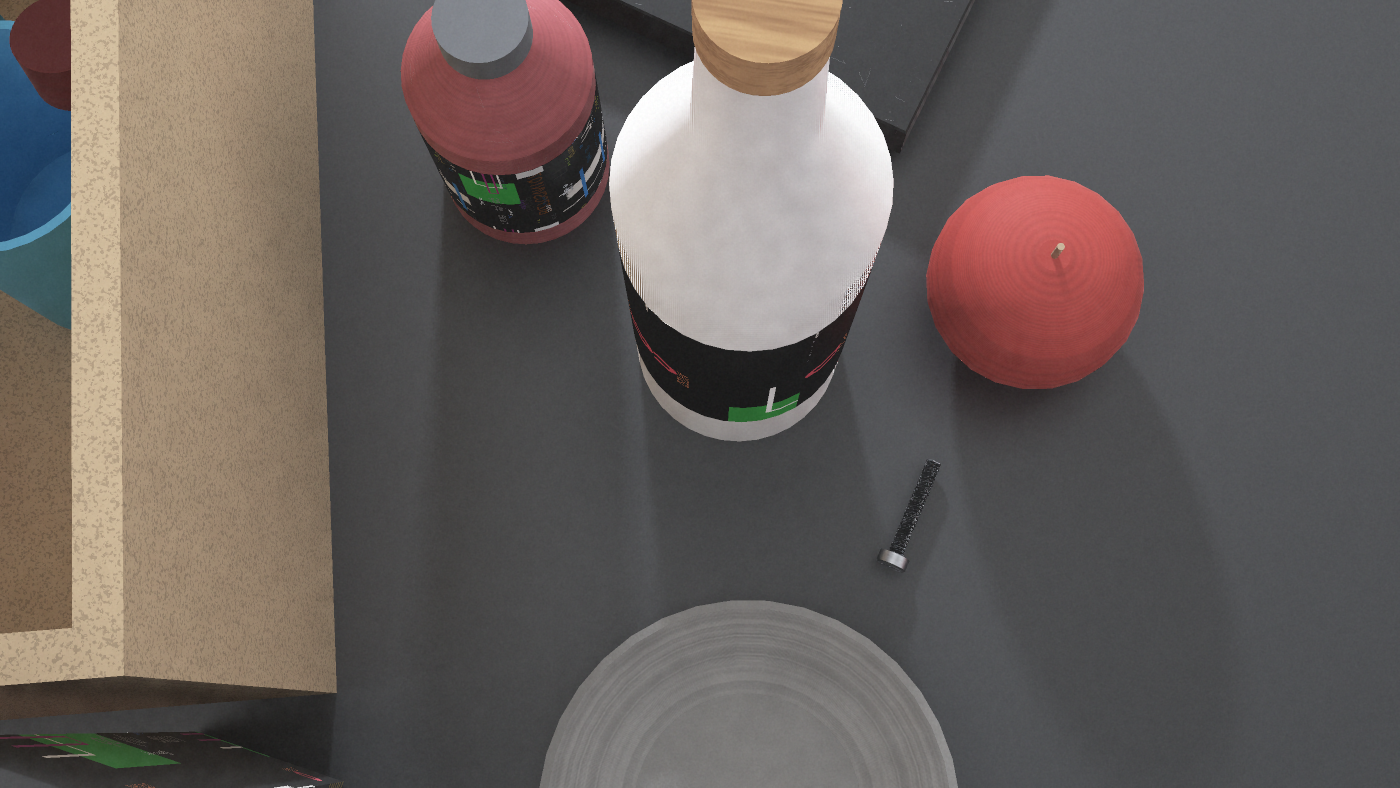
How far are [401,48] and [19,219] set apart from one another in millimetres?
160

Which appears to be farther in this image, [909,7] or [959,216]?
[909,7]

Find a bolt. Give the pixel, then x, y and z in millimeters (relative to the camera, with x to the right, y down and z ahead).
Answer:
[909,520], at (77, 46, 593)

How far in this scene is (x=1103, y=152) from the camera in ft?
2.066

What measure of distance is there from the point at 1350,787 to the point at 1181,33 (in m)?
0.293

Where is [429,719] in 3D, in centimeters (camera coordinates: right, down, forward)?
(-9.8, 11.8, 58.8)

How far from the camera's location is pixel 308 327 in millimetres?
590

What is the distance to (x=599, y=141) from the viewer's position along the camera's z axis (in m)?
0.583

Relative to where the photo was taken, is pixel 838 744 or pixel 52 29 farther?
pixel 838 744

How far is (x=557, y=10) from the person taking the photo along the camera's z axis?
1.755 feet

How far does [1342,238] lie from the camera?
0.622 m

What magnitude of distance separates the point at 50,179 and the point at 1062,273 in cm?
38.1

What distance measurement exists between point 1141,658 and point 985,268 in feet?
0.517

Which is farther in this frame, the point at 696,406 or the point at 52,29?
the point at 696,406

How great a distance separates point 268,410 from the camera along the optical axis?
20.62 inches

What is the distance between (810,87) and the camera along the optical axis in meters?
0.341

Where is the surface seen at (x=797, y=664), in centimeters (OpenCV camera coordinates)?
(3.5, 9.7, 57.9)

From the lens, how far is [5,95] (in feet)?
1.863
